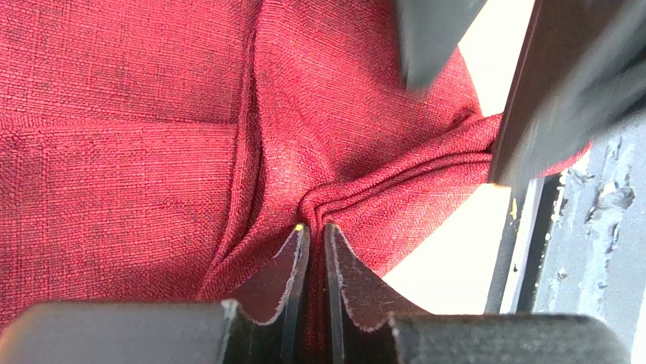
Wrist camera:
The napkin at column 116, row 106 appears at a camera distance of 124 mm.
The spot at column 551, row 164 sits 109 mm from the camera.
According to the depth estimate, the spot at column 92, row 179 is 123 mm from the camera.
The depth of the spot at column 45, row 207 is 118 mm.
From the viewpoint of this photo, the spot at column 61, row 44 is 117 mm away.
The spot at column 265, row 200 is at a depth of 139 mm.
